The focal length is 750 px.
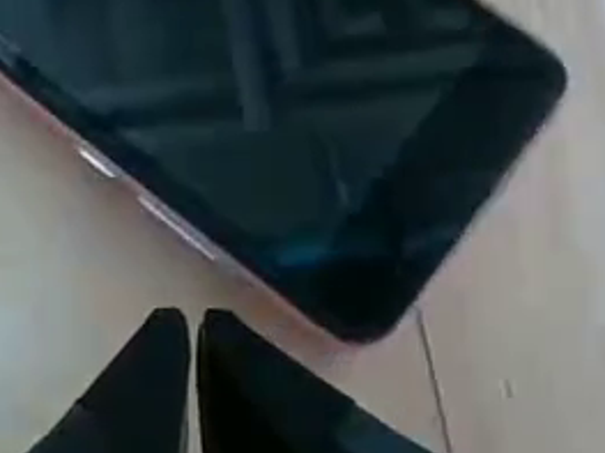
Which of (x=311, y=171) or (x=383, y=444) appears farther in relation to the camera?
(x=311, y=171)

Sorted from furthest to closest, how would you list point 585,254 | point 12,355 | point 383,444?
point 585,254
point 12,355
point 383,444

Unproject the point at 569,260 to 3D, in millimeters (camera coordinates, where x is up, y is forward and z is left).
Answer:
(-7, 159, -50)

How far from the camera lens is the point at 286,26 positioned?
0.15 m

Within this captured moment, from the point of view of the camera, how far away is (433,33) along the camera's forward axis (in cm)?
16.1

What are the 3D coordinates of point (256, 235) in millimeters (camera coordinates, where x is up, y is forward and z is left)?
(-2, 142, 9)

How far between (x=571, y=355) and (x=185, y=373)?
0.10 m

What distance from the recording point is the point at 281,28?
15.4cm

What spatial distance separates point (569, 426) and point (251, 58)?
3.58 inches

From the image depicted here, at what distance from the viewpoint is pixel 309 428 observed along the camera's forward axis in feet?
0.23

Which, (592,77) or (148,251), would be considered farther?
(592,77)

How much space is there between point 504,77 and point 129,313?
8.9cm

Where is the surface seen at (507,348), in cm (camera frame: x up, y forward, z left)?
(-2.3, 15.2, -3.7)

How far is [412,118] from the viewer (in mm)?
155

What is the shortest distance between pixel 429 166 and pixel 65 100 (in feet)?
0.24

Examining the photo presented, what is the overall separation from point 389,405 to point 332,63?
0.220 ft

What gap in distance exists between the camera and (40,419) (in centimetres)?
13.0

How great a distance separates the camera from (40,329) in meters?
0.13

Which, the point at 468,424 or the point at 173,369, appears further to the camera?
the point at 468,424

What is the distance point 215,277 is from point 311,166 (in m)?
0.03

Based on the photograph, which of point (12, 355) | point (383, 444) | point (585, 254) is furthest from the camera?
point (585, 254)

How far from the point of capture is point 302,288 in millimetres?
142

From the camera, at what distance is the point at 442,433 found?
0.14m
